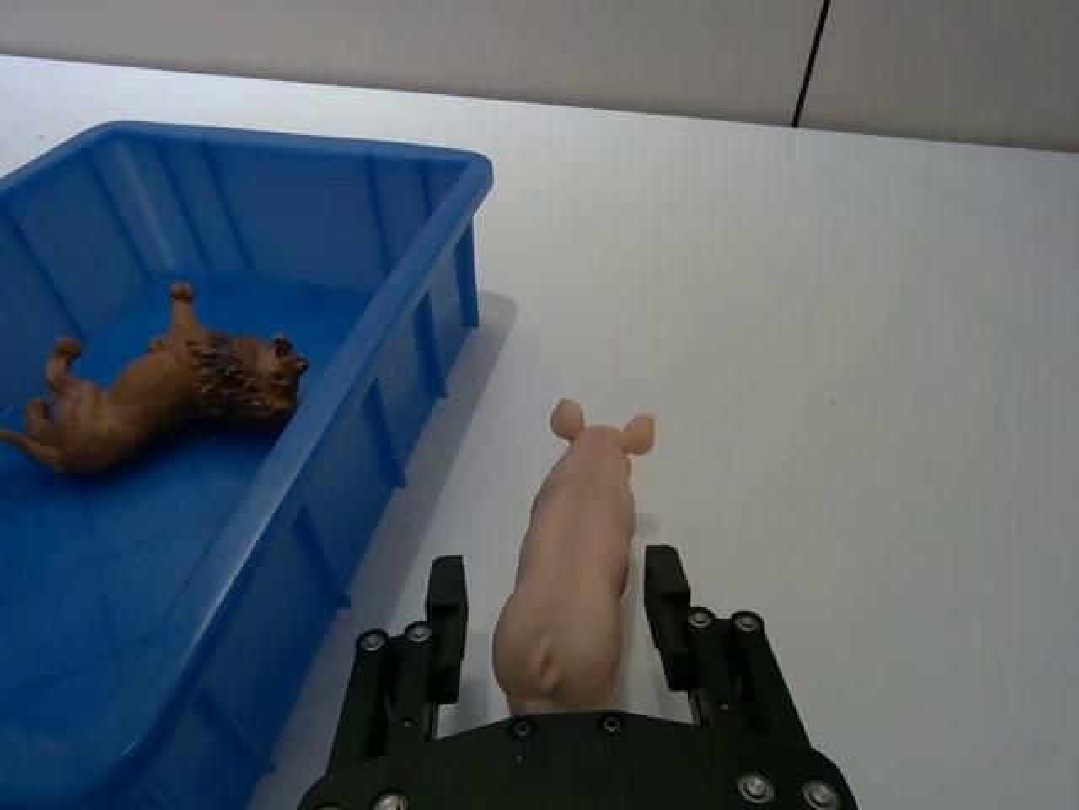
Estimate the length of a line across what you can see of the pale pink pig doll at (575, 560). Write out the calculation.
True span ~ 2.8 cm
Endpoints: (519, 552), (627, 568)
Span in the image = sqrt((627 - 519)**2 + (568 - 552)**2) = 109 px
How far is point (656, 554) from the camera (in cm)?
17.2
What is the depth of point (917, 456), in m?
0.251
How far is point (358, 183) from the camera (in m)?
0.273
